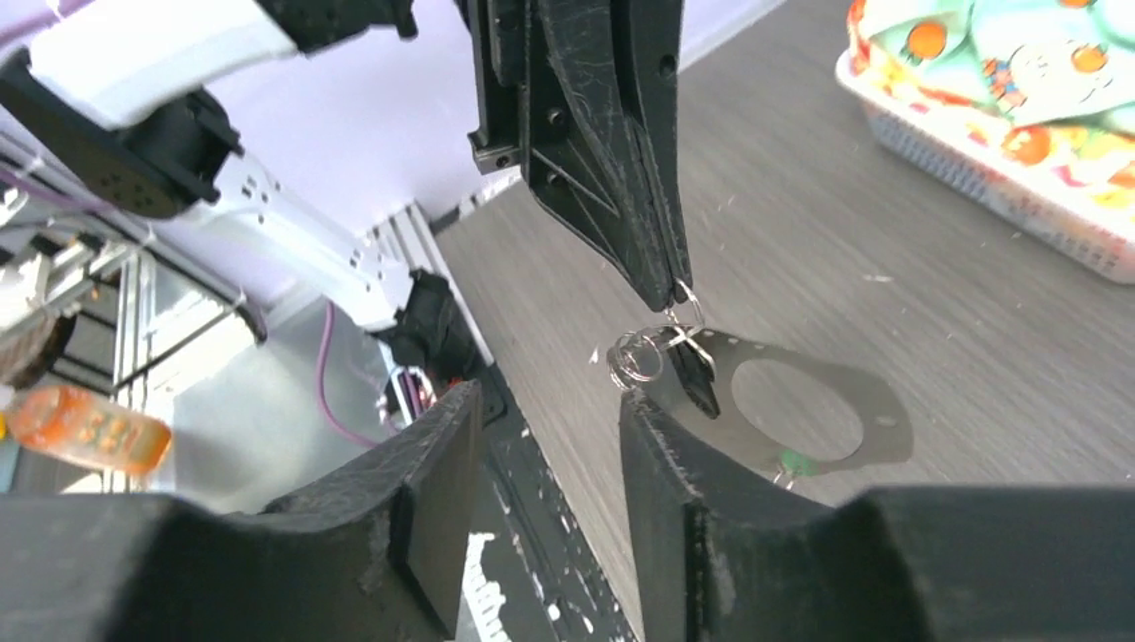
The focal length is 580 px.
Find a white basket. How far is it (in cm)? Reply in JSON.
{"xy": [1090, 230], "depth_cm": 44.7}
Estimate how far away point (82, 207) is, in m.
0.60
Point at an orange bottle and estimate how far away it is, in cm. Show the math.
Pixel: (64, 421)
Endpoints: (69, 462), (93, 393)
Span in the image = sqrt((93 - 69)**2 + (462 - 393)**2) = 73 px
True span ~ 8.8 cm
Depth = focal length * true span / span in the image = 580 * 8.8 / 73 = 69.9 cm
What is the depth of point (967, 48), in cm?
53.7
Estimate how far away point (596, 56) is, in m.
0.18
